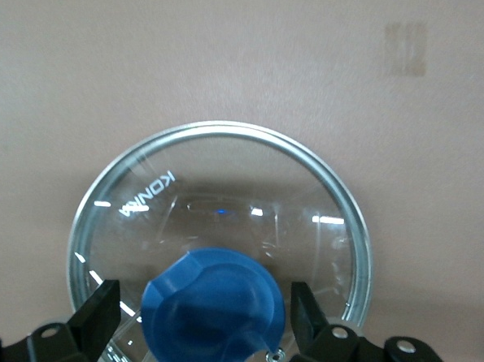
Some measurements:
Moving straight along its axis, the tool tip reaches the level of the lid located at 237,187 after 2.0 cm.
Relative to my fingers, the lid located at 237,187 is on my right.
